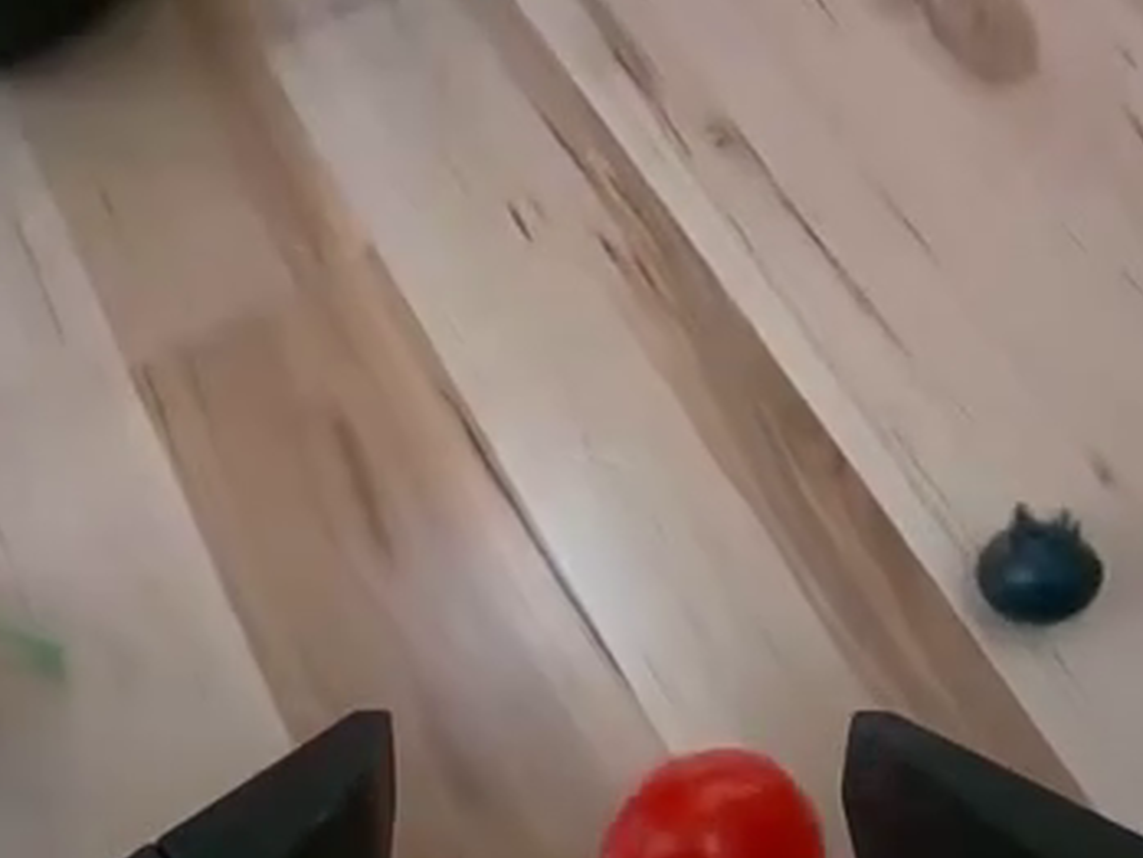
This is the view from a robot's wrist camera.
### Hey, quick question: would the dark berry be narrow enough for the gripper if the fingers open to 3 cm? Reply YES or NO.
YES.

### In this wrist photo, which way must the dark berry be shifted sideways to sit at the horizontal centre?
Left.

